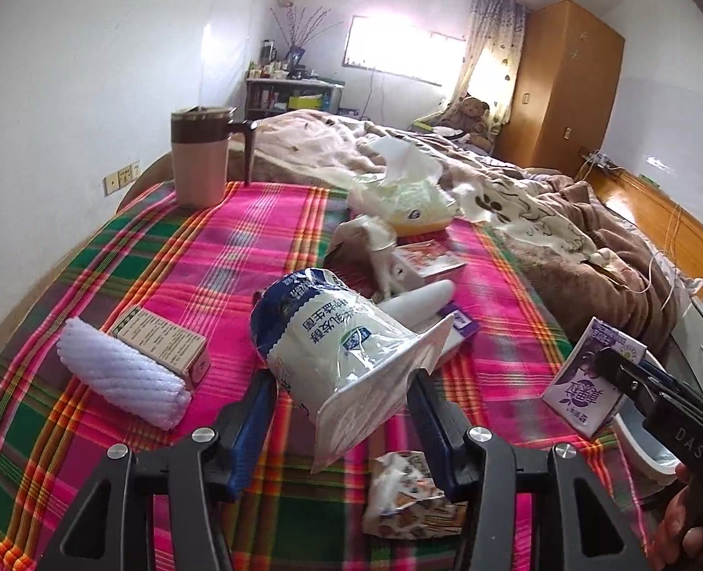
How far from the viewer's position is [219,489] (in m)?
0.06

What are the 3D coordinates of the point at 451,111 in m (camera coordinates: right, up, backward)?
(0.845, 1.466, -2.176)

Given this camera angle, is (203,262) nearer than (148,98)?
Yes

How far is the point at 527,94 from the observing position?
5.790ft

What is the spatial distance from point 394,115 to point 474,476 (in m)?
2.82

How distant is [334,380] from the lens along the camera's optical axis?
92 mm

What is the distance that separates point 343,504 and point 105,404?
0.543 ft

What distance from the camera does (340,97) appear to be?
7.509ft

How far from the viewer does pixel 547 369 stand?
24.9 centimetres

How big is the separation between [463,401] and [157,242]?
1.117ft

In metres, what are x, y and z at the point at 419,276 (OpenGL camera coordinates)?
(0.059, 0.008, -0.262)

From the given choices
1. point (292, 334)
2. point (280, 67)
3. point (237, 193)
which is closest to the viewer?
point (292, 334)

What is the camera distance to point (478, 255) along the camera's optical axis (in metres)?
0.40

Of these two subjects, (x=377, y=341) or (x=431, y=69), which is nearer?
(x=377, y=341)

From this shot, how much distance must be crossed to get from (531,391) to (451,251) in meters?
0.22

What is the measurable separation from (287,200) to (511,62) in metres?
2.70

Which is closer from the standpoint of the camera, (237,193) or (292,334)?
(292,334)

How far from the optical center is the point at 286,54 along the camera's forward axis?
81.12 inches

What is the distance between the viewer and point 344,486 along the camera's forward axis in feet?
0.48

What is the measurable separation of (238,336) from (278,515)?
0.440ft

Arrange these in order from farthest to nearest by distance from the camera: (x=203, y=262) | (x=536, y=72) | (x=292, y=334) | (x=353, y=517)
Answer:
(x=536, y=72), (x=203, y=262), (x=353, y=517), (x=292, y=334)

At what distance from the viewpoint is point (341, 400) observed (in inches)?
3.42

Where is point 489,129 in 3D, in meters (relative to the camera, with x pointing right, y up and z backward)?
(1.209, 1.368, -2.224)
